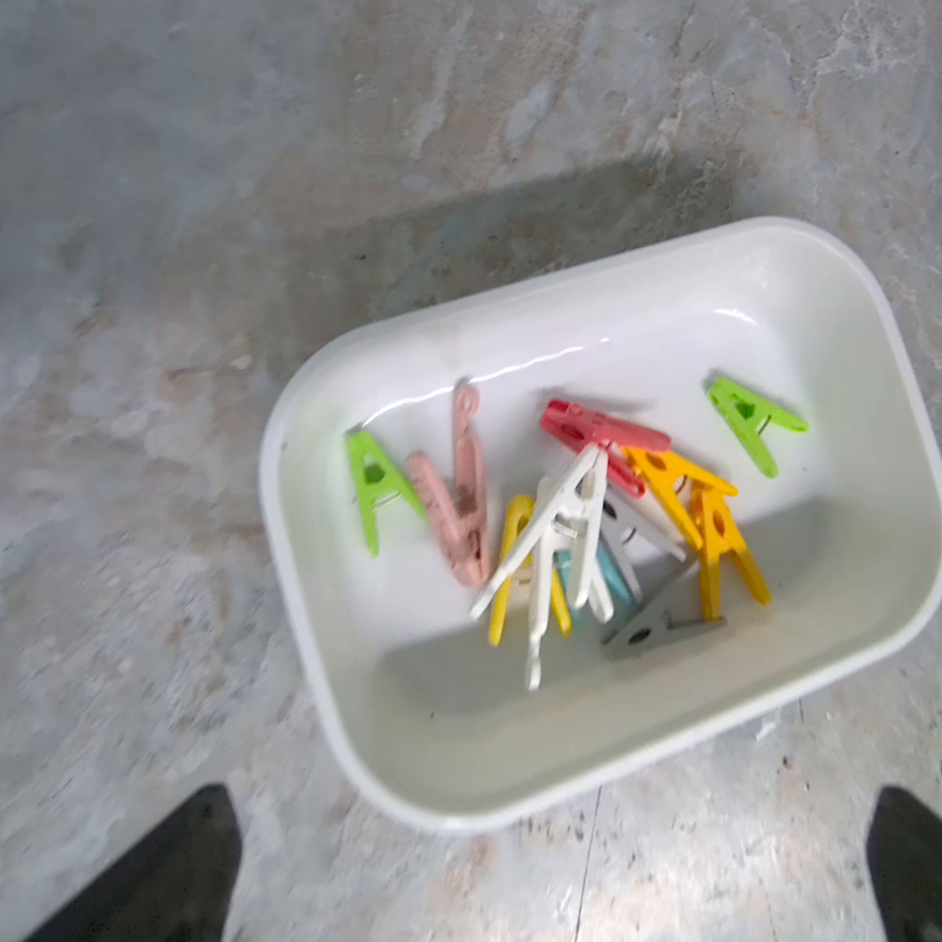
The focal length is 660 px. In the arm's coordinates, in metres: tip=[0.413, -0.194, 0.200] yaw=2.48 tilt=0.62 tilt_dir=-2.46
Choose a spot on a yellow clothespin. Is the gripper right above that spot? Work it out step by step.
Yellow clothespin: at (522, 503)
Where the gripper would land: (483, 623)
Offset right in the image ~ 0.016 m
Offset up in the image ~ 0.048 m
Image right, in the arm's axes = (cos(yaw), sin(yaw)) = (cos(2.48), sin(2.48)) = (-0.789, 0.614)
Image up, in the arm's axes = (-sin(yaw), cos(yaw)) = (-0.614, -0.789)
Move = offset right * image right + offset up * image up = 0.016 * (-0.789, 0.614) + 0.048 * (-0.614, -0.789) = (-0.042, -0.028) m
New position = tip + move = (0.413, -0.194) + (-0.042, -0.028) = (0.371, -0.222) m
Length of the move = sqrt((-0.042)**2 + (-0.028)**2) = 0.050 m
Lined up (within 0.02 m)? 0.050 >= 0.02, so no
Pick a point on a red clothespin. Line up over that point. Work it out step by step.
Red clothespin: at (575, 426)
Where the gripper would land: (483, 623)
Offset right in the image ~ 0.039 m
Offset up in the image ~ 0.080 m
Image right, in the arm's axes = (cos(yaw), sin(yaw)) = (cos(2.48), sin(2.48)) = (-0.789, 0.614)
Image up, in the arm's axes = (-sin(yaw), cos(yaw)) = (-0.614, -0.789)
Move = offset right * image right + offset up * image up = 0.039 * (-0.789, 0.614) + 0.080 * (-0.614, -0.789) = (-0.080, -0.039) m
New position = tip + move = (0.413, -0.194) + (-0.080, -0.039) = (0.333, -0.233) m
Length of the move = sqrt((-0.080)**2 + (-0.039)**2) = 0.089 m
Lined up to begin with (within 0.02 m)? 0.089 >= 0.02, so no
